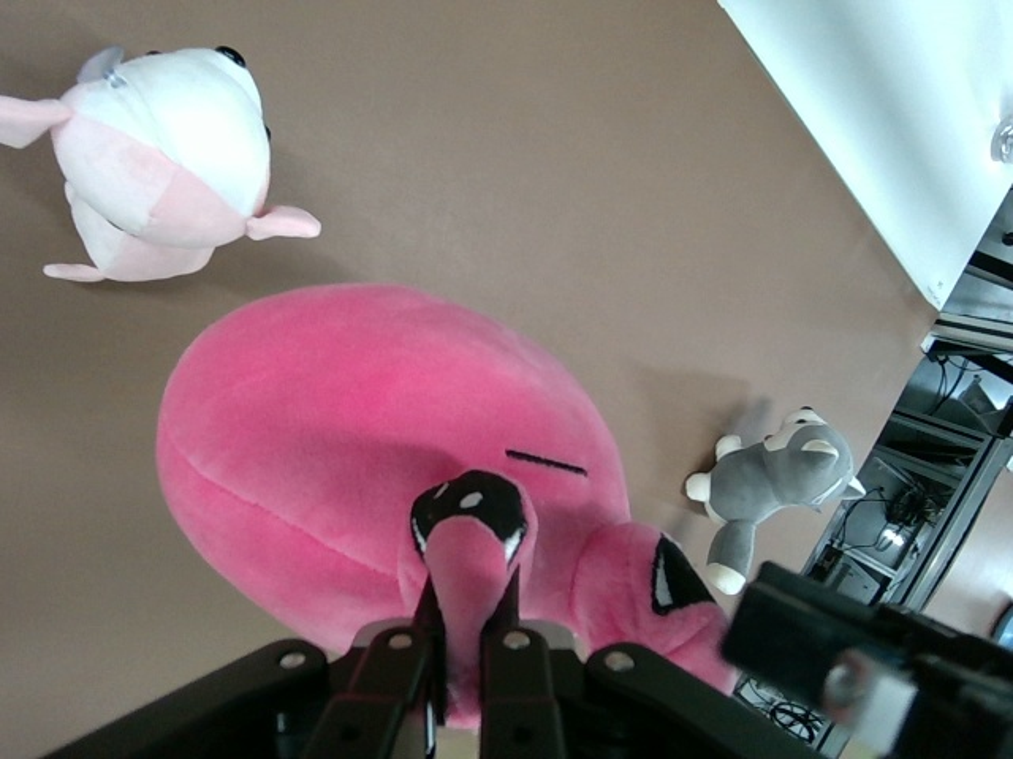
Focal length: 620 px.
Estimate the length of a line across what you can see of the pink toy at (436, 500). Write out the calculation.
Real span ~ 21.5 cm
Edges: (185, 354), (731, 671)
Span in the image = sqrt((731 - 185)**2 + (671 - 354)**2) = 631 px
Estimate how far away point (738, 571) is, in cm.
76.5
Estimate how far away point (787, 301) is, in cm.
84.6
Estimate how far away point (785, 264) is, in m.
0.821
